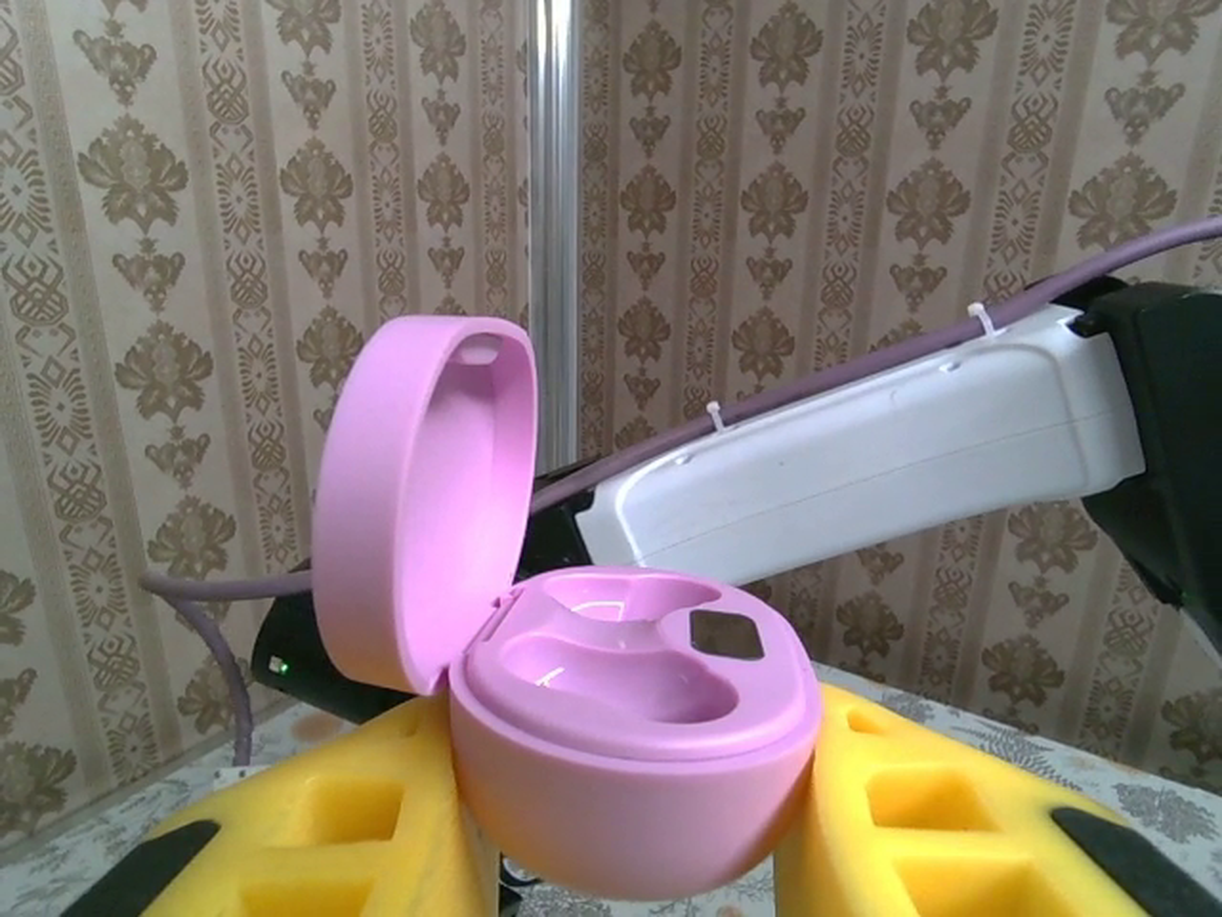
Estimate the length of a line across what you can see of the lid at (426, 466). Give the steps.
Physical size ≈ 3.6 cm
Opposite edges: (395, 688), (448, 317)
Size in pixels = √((448 - 395)² + (688 - 317)²) = 375 px
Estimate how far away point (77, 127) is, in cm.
47.2
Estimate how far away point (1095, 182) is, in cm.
56.7
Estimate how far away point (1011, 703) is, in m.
0.692
